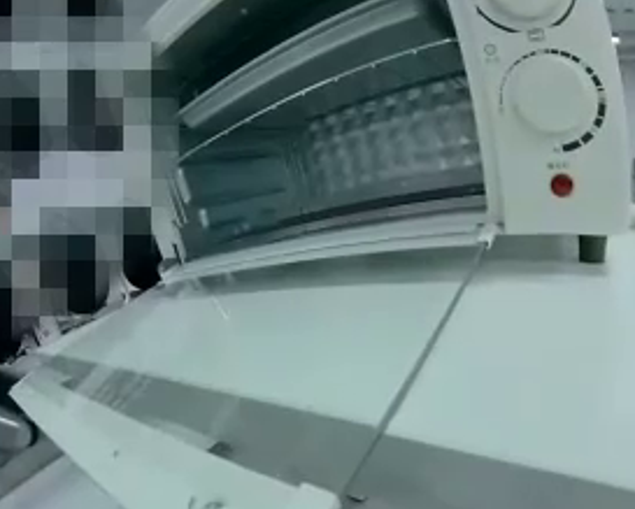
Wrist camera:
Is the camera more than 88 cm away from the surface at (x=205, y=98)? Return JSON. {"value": false}
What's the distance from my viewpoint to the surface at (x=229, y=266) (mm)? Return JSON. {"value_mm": 319}
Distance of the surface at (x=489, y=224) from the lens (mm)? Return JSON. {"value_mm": 206}
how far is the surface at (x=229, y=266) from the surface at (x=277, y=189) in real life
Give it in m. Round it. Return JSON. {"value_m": 0.24}
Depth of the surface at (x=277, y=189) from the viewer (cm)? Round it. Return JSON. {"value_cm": 53}
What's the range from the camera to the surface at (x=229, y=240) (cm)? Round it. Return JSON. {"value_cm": 44}
